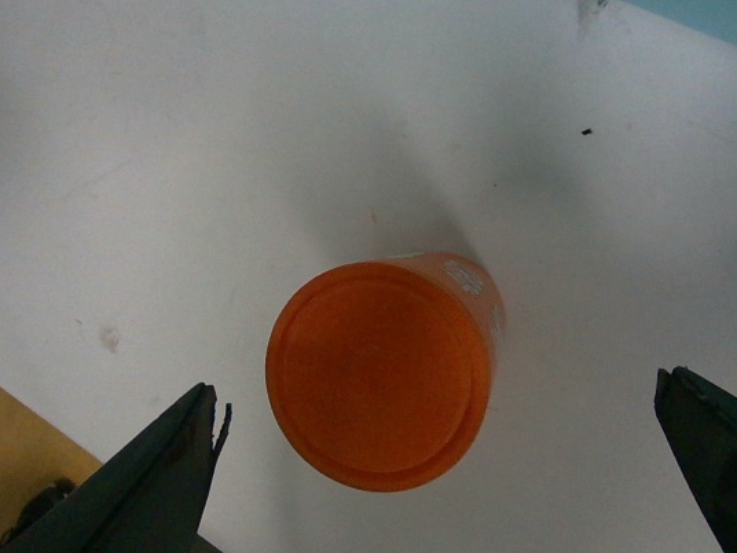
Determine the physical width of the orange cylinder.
about 45 mm
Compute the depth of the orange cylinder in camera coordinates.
about 104 mm
